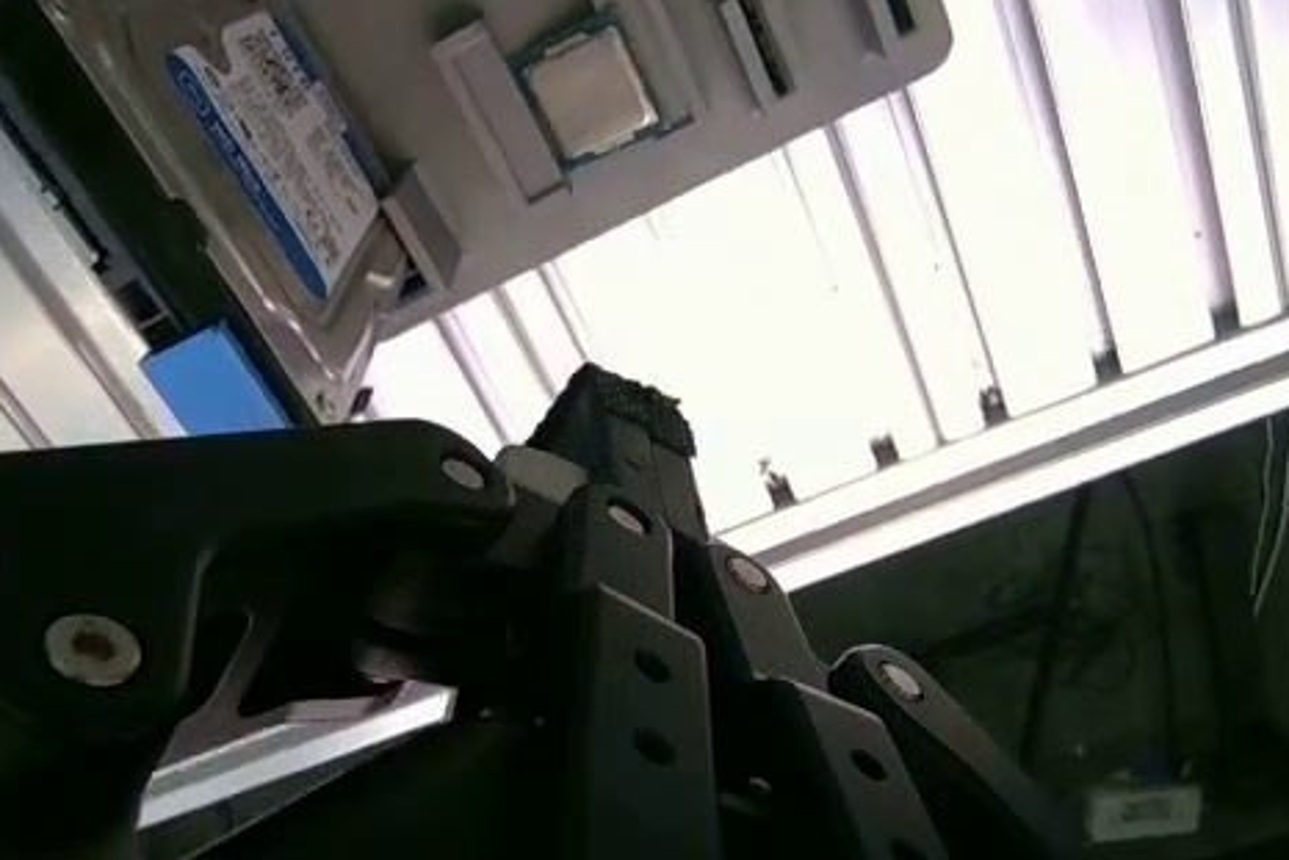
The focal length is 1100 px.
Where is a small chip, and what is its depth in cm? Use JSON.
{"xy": [590, 92], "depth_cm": 32.1}
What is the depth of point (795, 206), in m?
0.355
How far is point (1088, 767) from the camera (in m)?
1.533
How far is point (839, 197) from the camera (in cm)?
35.3
